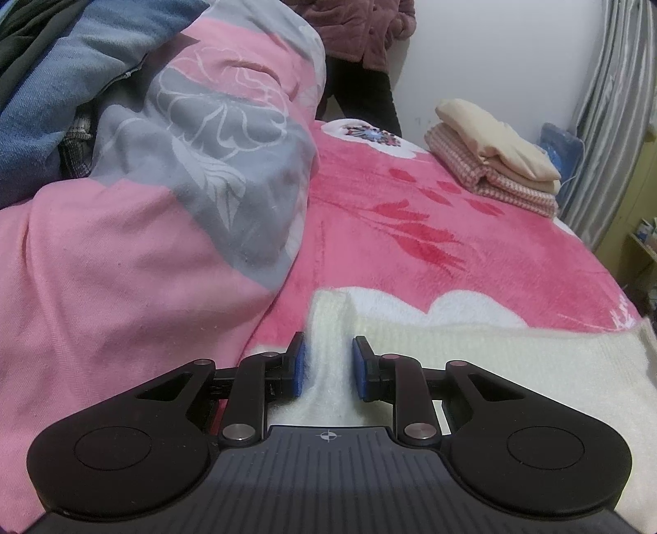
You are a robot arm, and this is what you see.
Input: If you stretched a string from the point at (186, 127) straight to the point at (156, 143), how long would it be?
[1] 8 cm
[2] 5 cm
Output: 2
Input: If you stretched a string from the point at (492, 91) straight to the point at (400, 528), how long would it be?
[1] 348 cm
[2] 162 cm
Output: 2
Input: If you stretched a string from the point at (523, 128) straight to the point at (360, 268), how long would it be?
[1] 86 cm
[2] 506 cm
[3] 155 cm
[4] 280 cm
Output: 3
Input: whats closer to the camera the point at (523, 128) or the point at (156, 143)
[1] the point at (523, 128)
[2] the point at (156, 143)
Output: 2
Input: What's nearer the camera in this picture, the point at (253, 238) or the point at (400, 528)?
[1] the point at (400, 528)
[2] the point at (253, 238)
Output: 1
Input: Depth check: which is nearer the camera, the point at (492, 91) or the point at (360, 268)?
[1] the point at (492, 91)
[2] the point at (360, 268)
Output: 2
Input: Give the depth of the point at (186, 127) relative to the camera.
[1] 67 cm
[2] 16 cm
[3] 33 cm
Output: 2
